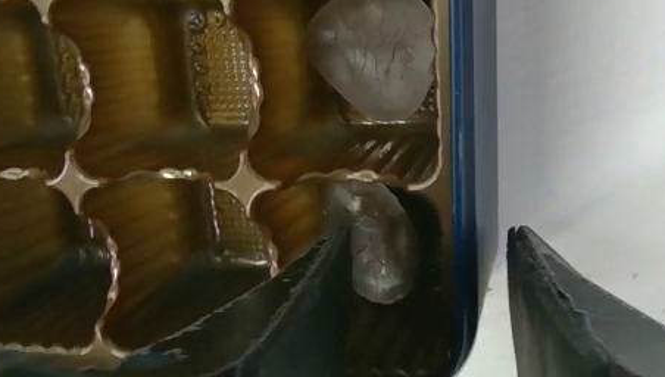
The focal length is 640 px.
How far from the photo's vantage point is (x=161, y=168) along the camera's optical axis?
15.9 cm

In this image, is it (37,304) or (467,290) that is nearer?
(467,290)

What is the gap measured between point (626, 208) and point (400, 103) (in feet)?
0.226

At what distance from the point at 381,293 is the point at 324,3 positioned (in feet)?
0.246

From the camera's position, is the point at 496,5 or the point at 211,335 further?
the point at 496,5

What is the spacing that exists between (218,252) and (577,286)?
0.122 meters

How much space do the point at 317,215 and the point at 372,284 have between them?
2.4 cm

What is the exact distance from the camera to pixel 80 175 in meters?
0.154

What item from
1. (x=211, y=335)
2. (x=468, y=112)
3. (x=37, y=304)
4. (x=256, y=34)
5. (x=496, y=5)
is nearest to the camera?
(x=211, y=335)

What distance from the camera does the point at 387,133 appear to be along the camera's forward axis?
0.159 m

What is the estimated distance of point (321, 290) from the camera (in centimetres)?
11.9

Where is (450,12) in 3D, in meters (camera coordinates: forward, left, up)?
(0.113, -0.022, 0.032)

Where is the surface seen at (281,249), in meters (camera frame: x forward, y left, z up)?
(0.153, 0.011, -0.014)

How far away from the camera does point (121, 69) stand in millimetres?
167

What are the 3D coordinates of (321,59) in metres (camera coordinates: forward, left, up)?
(0.154, 0.002, 0.031)

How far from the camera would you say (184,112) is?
0.186 m

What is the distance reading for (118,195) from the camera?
167mm

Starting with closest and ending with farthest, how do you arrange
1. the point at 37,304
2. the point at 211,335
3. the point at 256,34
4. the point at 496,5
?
the point at 211,335 < the point at 256,34 < the point at 496,5 < the point at 37,304

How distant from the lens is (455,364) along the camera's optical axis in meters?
0.130

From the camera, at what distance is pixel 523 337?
0.134m

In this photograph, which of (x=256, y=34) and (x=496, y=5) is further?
(x=496, y=5)

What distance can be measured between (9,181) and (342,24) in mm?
105
